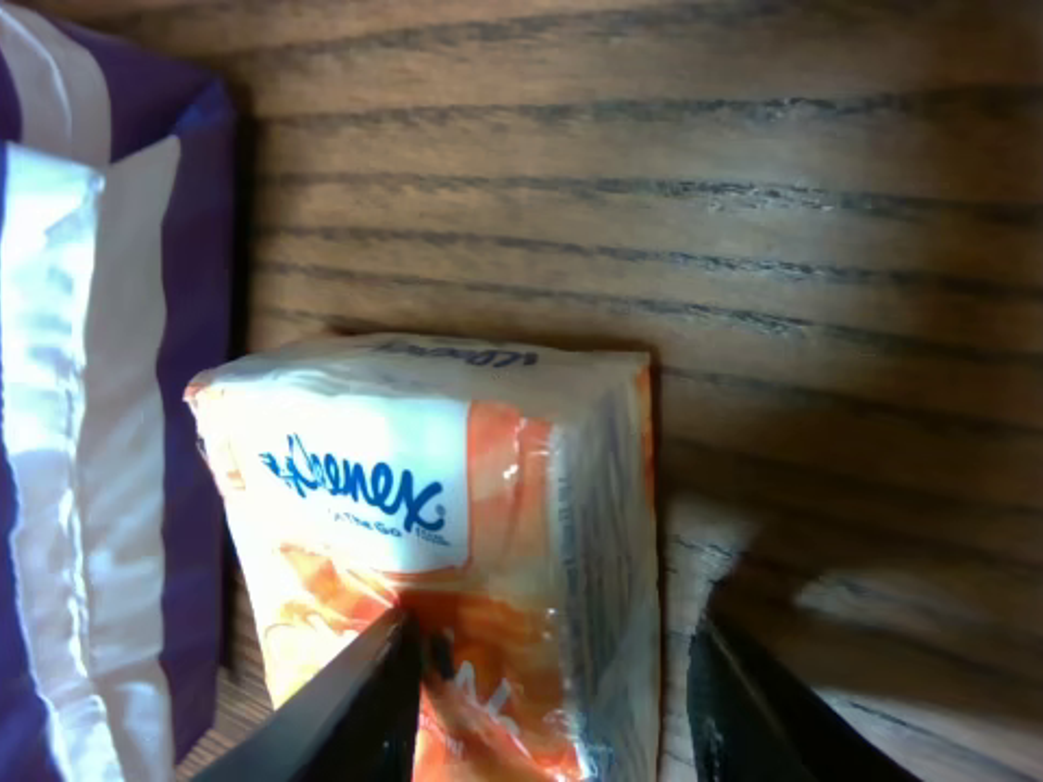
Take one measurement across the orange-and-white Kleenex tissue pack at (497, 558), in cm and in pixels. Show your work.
Actual size ~ 5.7 cm
Opposite edges: (240, 558), (655, 558)
Size in pixels = 655 - 240 = 415 px
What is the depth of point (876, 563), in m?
0.083
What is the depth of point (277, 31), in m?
0.094
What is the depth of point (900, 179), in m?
0.070
